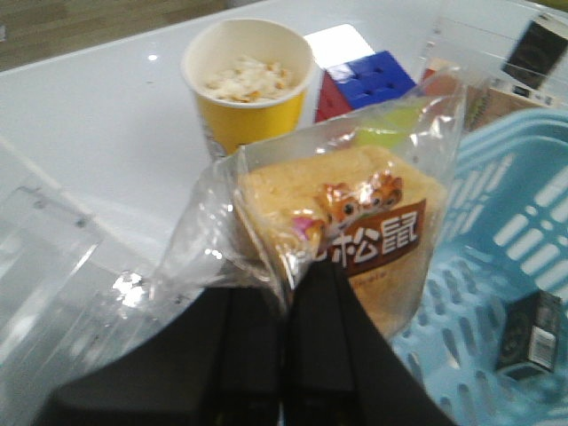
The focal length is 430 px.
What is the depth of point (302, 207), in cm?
11.4
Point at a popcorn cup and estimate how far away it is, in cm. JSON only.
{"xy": [233, 124], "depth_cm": 39.1}
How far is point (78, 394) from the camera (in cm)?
6.3
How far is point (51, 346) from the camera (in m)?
0.426
